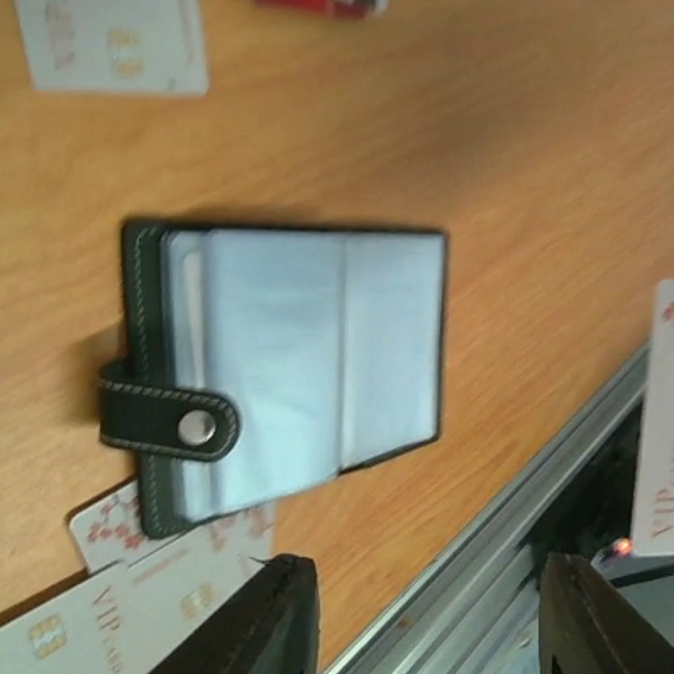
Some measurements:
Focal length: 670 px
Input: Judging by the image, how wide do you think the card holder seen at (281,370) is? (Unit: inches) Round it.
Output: 4 in
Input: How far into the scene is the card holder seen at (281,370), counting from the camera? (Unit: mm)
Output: 236 mm
